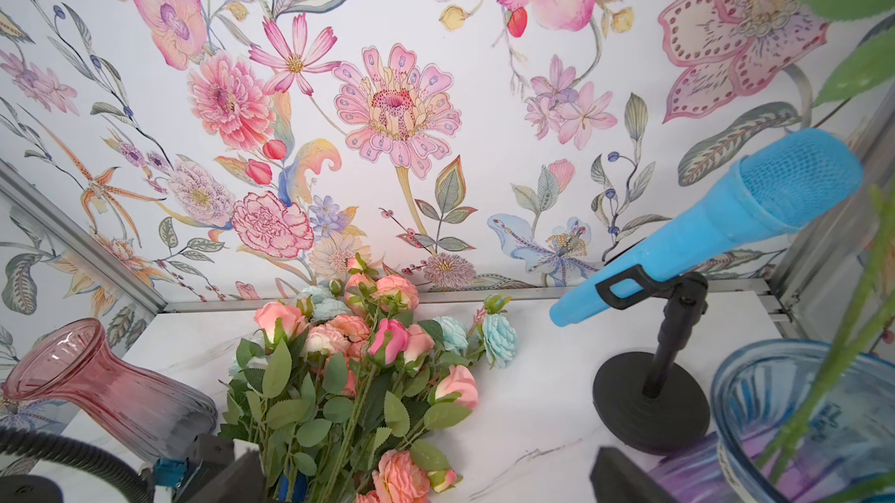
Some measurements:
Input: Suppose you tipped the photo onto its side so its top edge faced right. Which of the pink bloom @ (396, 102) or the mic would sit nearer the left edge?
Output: the mic
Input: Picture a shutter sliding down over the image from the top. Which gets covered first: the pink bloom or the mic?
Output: the pink bloom
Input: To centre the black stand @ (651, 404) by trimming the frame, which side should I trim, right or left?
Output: left
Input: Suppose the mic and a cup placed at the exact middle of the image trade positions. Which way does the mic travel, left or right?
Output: left
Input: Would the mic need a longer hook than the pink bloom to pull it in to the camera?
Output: no
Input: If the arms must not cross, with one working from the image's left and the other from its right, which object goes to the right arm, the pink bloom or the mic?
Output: the mic
